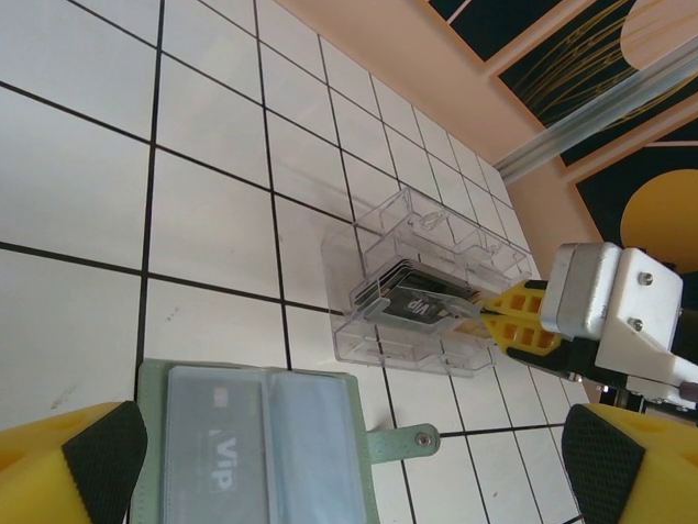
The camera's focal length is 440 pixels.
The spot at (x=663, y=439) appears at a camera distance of 7.3 centimetres.
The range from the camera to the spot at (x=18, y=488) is 6.1 centimetres.
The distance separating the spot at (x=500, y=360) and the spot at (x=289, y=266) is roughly 31.6 centimetres.
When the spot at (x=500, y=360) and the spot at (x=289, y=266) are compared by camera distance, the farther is the spot at (x=500, y=360).
